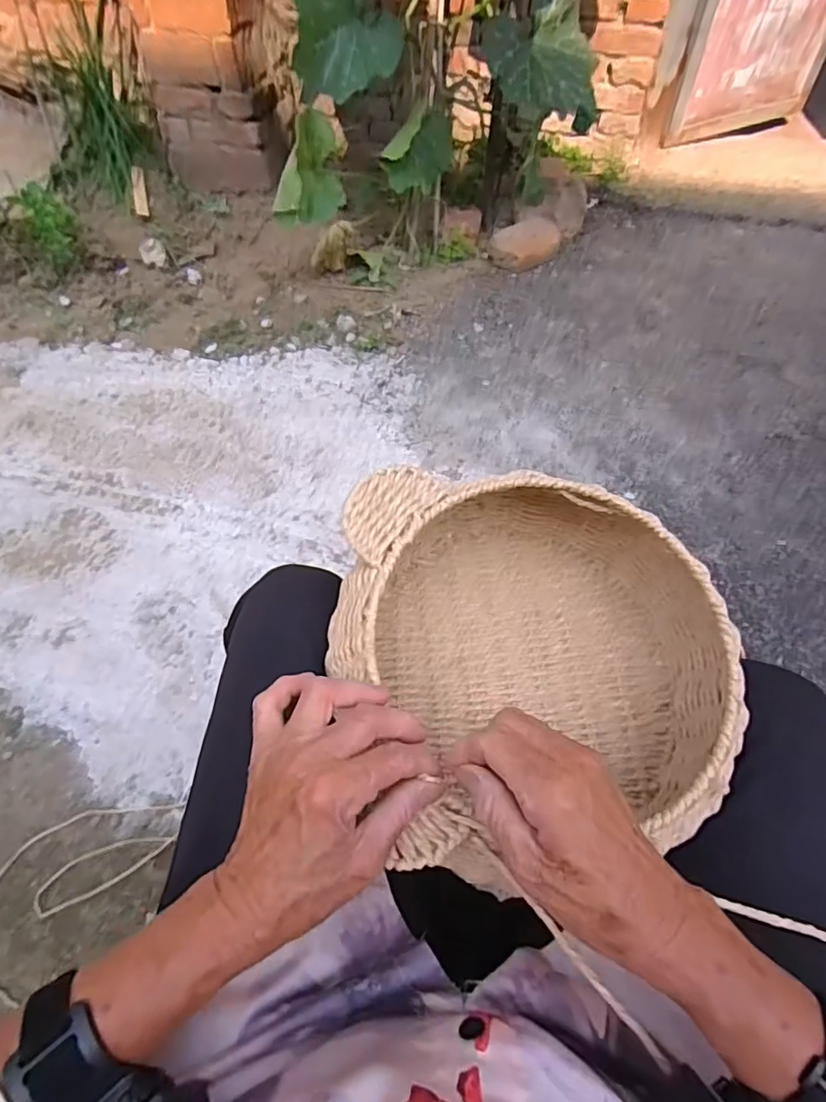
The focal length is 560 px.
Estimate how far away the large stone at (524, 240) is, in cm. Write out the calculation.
Edge pixels: (488, 258), (558, 228)
Actual size: about 21.9 cm
Size in pixels = sqrt((558 - 488)^2 + (258 - 228)^2) = 76 px
Distance from the camera = focal length * actual size / size in pixels = 560 * 21.9 / 76 = 161.4 cm
